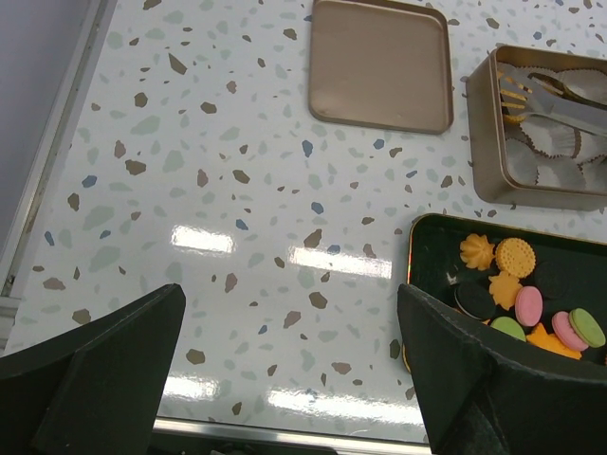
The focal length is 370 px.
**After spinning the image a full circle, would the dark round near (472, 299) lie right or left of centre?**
Right.

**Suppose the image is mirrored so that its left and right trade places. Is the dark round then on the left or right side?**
Left.

